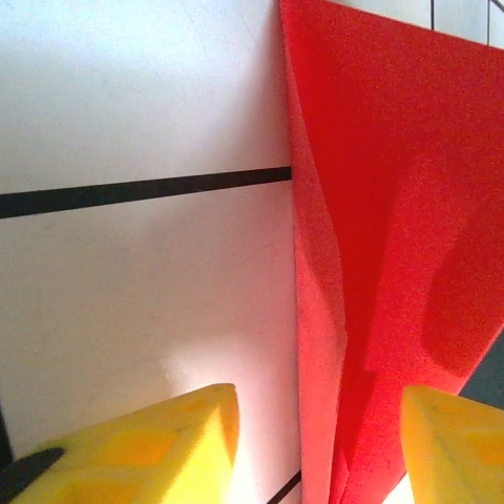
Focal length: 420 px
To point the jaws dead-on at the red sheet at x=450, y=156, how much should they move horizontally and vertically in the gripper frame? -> Right: 0.033 metres, up: 0.048 metres
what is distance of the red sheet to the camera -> Approximately 0.103 metres
